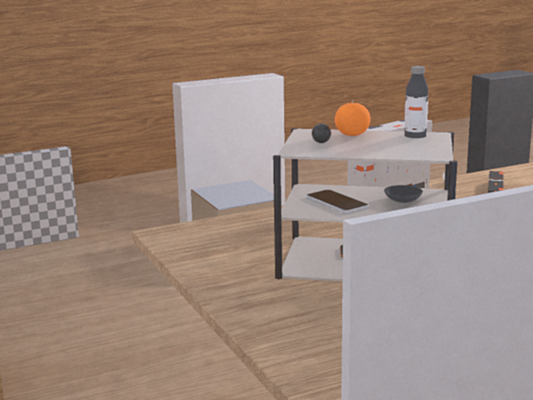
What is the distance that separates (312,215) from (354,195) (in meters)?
0.17

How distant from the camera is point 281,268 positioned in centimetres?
186.1

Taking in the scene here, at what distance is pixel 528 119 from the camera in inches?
159.91

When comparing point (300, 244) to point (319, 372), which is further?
point (300, 244)

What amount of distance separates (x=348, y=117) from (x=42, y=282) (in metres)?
2.30

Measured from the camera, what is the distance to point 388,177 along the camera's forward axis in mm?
2330

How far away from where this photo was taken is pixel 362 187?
2020 millimetres

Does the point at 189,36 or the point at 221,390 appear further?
the point at 189,36

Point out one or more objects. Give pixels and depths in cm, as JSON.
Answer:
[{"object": "bottle", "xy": [416, 104], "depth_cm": 188.1}, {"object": "bowl", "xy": [403, 192], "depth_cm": 195.2}]

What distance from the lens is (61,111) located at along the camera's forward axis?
16.529 ft

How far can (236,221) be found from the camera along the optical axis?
2.24m

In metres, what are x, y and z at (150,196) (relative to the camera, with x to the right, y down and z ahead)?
(-0.693, -0.022, 4.956)

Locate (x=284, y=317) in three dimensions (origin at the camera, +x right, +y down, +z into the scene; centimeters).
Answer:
(3.6, 23.8, 168.8)

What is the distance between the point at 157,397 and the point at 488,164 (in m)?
2.06

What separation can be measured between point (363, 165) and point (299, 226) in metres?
0.25

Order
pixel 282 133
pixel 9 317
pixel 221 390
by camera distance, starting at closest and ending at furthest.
pixel 221 390 → pixel 9 317 → pixel 282 133

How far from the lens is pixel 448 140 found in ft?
6.18

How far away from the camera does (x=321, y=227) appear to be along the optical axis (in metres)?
2.18
